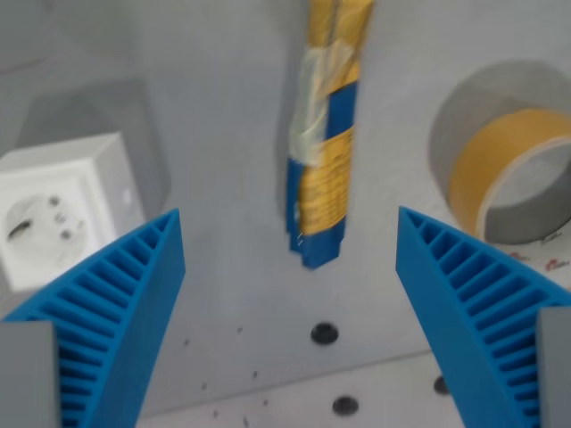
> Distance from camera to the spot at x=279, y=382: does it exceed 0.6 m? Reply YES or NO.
NO
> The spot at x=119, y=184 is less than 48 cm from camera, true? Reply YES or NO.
YES
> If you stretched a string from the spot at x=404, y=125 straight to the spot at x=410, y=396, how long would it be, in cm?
roughly 19.0 cm
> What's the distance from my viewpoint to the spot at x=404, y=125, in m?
roughly 0.298 m
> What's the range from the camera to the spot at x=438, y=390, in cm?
roughly 37.1 cm
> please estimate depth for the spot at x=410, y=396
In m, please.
roughly 0.373 m
